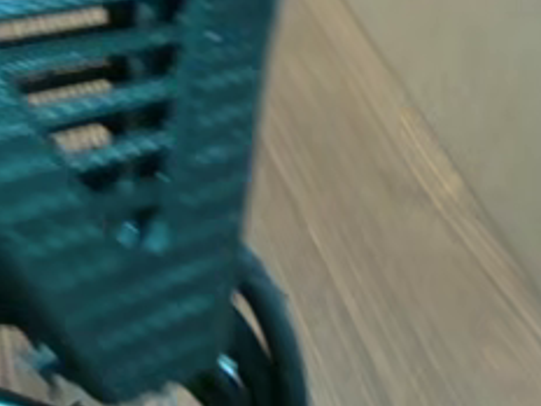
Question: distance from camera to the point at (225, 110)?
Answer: about 7.5 cm

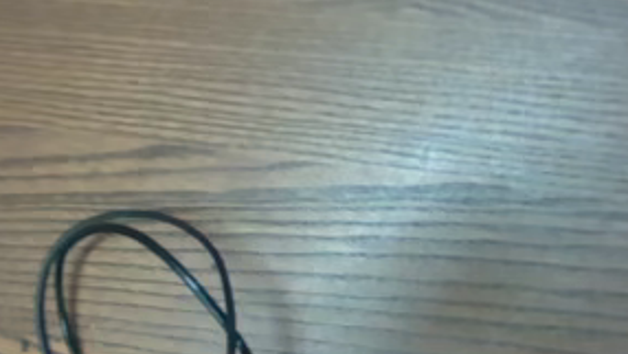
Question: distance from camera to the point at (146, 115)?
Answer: about 39.0 cm

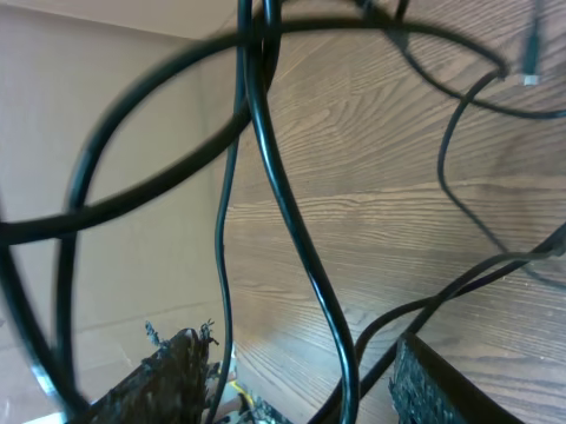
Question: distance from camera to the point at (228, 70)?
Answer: about 80.2 cm

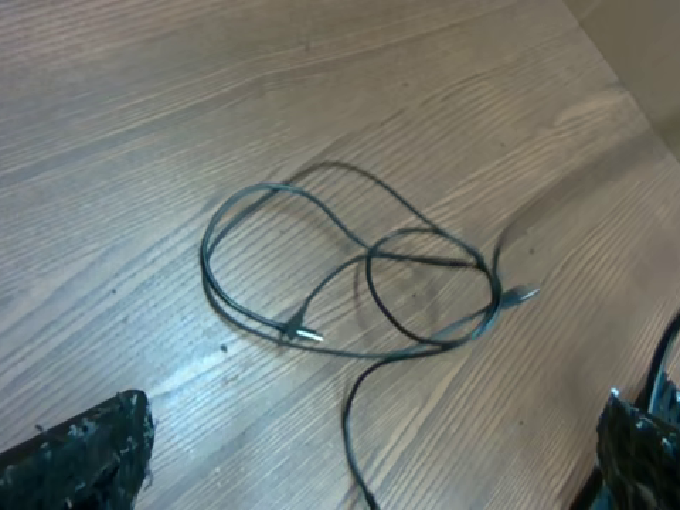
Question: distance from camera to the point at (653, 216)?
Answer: about 71.5 cm

